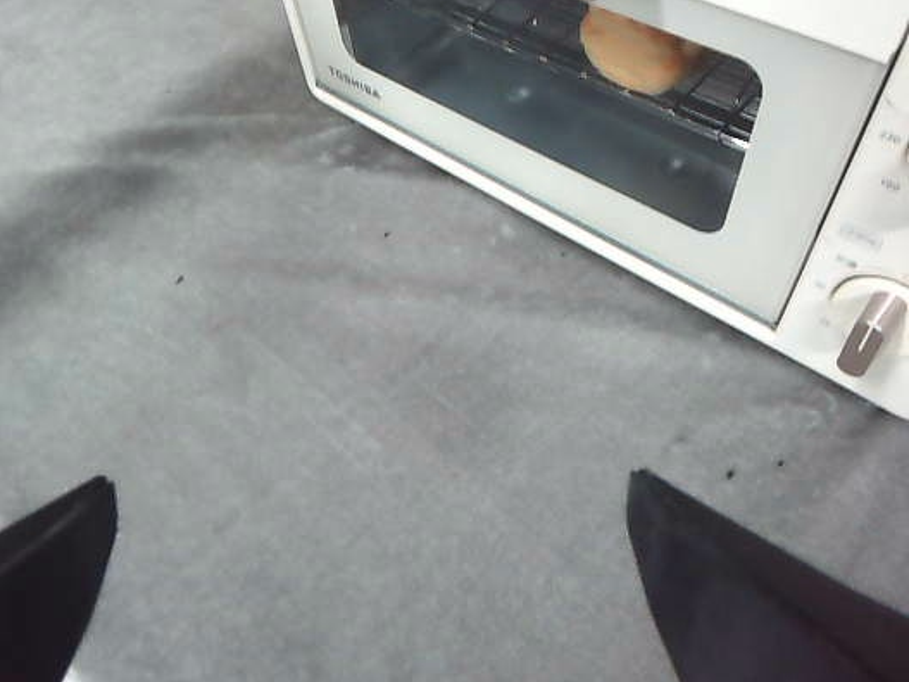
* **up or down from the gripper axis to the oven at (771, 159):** up
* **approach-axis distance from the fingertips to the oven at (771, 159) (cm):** 17
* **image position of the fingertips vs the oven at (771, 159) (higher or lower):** lower
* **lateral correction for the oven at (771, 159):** right
